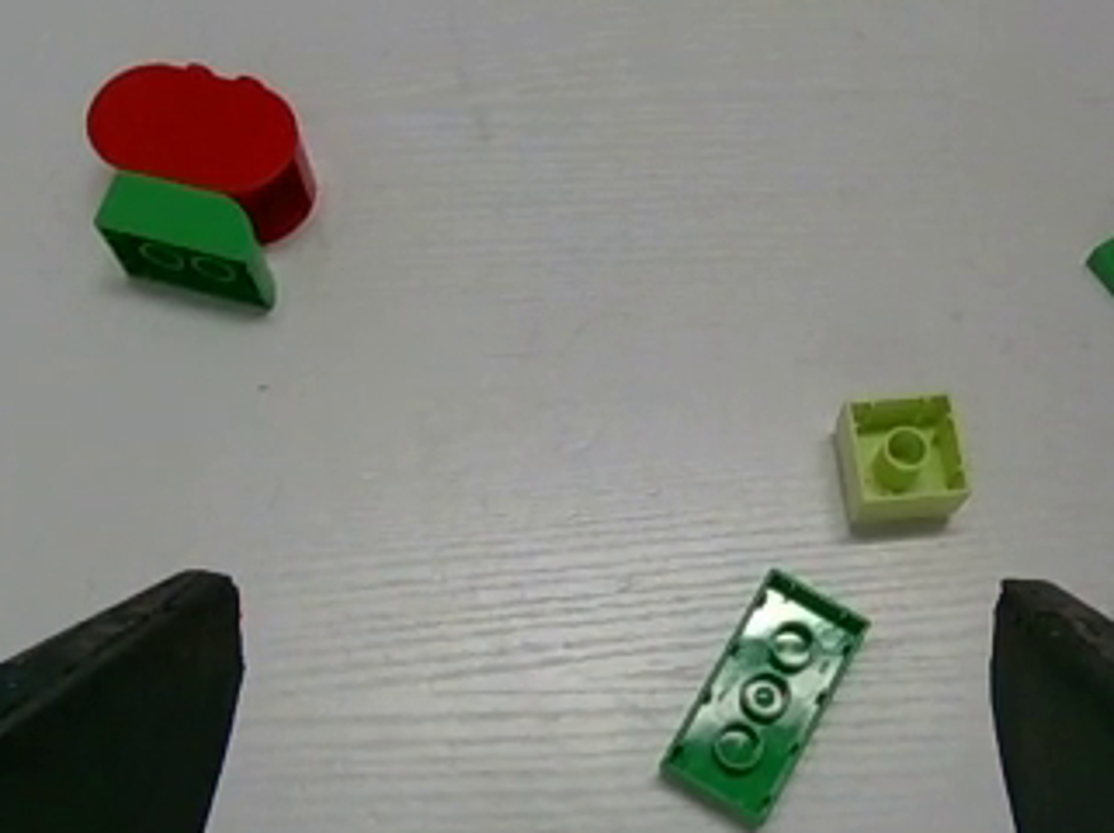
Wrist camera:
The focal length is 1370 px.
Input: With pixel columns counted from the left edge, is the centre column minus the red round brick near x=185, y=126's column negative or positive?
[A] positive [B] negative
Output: A
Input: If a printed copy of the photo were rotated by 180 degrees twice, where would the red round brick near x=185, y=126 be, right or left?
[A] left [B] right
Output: A
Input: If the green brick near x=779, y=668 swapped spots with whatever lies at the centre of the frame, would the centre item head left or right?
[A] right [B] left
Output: A
